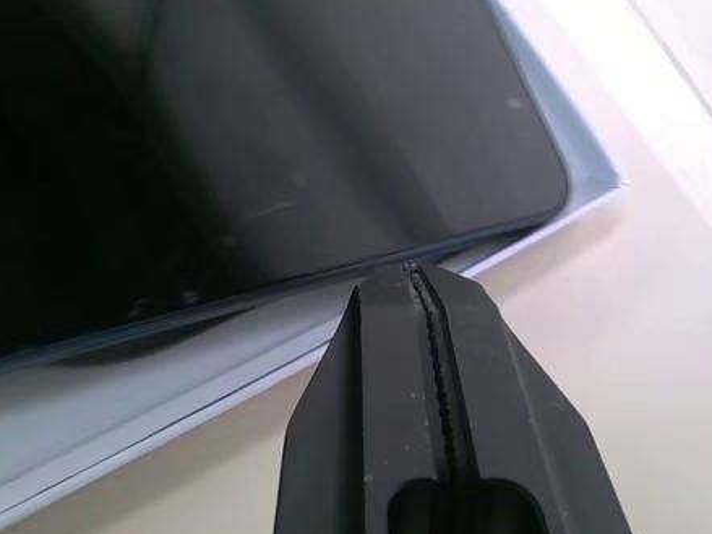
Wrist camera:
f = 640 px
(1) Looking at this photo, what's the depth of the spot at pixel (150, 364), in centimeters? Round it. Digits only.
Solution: 12
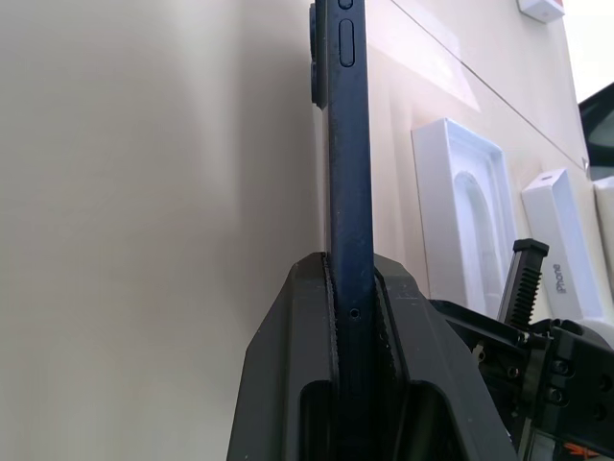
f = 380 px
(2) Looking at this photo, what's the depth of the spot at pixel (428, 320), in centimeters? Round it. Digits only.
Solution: 7
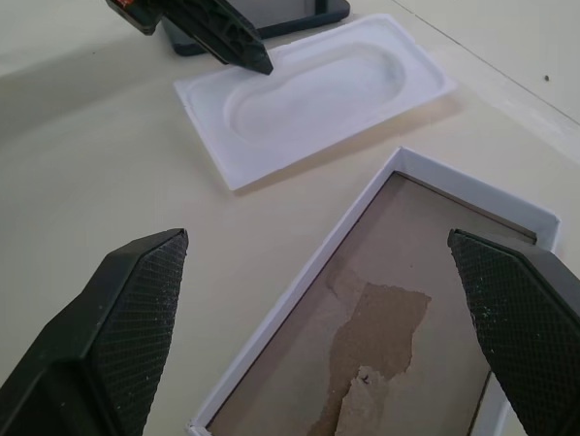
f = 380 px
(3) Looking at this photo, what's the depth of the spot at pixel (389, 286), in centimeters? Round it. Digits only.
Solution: 19
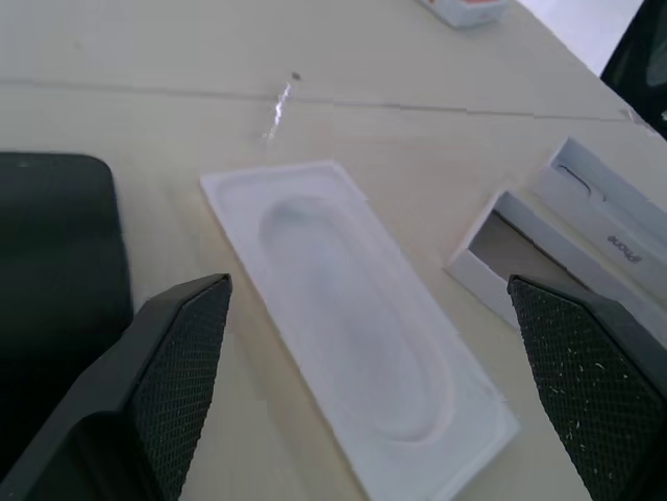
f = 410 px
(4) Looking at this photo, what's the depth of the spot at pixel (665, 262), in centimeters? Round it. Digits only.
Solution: 30
